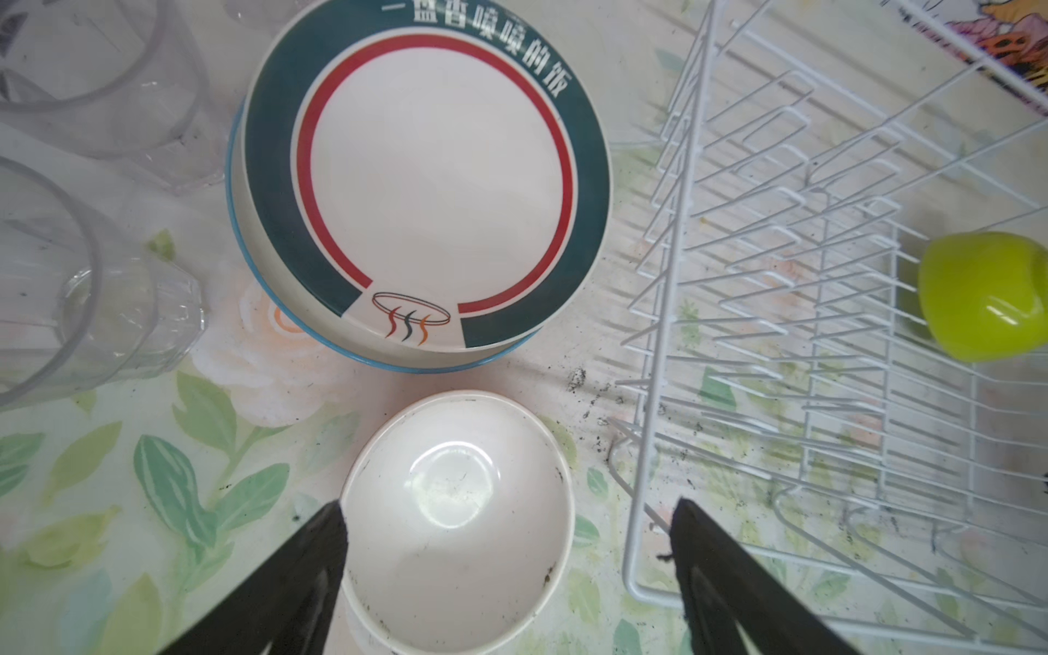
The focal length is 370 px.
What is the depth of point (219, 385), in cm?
20.8
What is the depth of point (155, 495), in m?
0.195
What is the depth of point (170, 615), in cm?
19.1
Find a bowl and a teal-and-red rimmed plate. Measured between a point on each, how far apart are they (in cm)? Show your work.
Bowl: pixel (456, 494), depth ≈ 23.3 cm
Teal-and-red rimmed plate: pixel (427, 148), depth ≈ 22.7 cm
Difference in the image plane ≈ 20.3 cm
Depth difference = 23.3 - 22.7 = 0.6 cm
Distance = √(difference in the image plane² + depth difference²) = √(20.3² + 0.6²) = 20.3 cm
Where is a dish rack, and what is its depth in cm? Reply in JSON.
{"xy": [809, 417], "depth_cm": 28.4}
